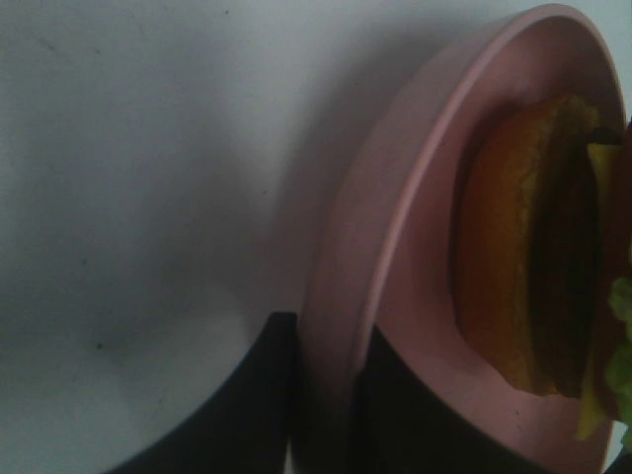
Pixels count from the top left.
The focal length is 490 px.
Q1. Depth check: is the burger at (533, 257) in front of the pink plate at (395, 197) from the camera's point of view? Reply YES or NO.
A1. NO.

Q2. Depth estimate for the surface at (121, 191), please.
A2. Roughly 12.4 centimeters.

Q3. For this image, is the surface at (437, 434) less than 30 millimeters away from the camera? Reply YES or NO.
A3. NO.

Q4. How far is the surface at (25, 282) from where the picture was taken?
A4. Roughly 11.3 centimeters.

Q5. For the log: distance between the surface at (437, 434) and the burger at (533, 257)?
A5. Roughly 10.0 centimeters.

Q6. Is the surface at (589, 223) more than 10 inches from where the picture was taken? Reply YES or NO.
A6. NO.

